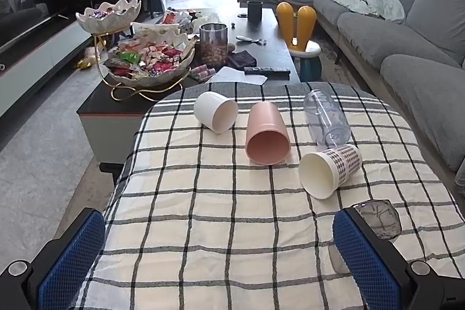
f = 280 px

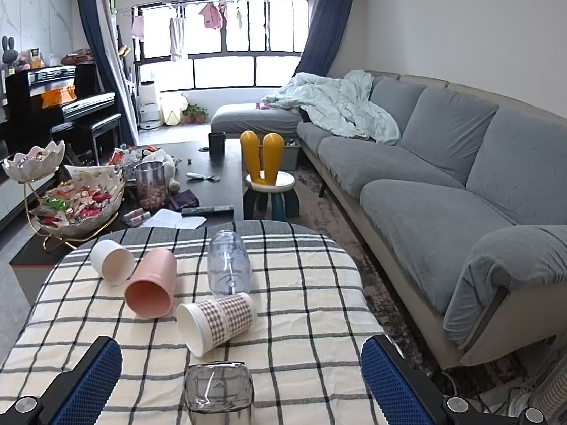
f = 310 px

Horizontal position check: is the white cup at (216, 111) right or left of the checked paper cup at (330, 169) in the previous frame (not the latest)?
left

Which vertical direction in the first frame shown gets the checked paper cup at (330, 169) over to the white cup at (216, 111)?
up

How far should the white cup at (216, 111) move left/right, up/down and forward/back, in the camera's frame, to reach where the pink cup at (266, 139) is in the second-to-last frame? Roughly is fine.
85 millimeters right; 51 millimeters down; 27 millimeters back

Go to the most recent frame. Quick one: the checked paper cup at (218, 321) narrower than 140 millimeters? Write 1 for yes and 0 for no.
1

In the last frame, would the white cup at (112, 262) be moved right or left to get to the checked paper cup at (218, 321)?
right

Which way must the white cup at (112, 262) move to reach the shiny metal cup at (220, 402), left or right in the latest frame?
right

